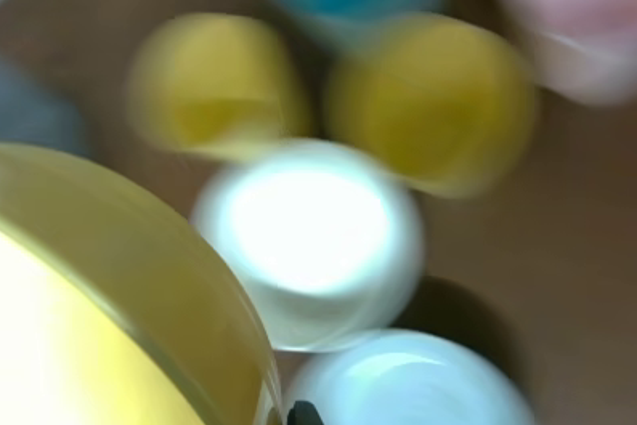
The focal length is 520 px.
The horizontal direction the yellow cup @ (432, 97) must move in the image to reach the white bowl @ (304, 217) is left.
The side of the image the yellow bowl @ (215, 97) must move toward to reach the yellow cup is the right.
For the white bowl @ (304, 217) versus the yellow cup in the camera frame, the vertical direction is down.
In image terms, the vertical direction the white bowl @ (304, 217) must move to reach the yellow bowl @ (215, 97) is up.
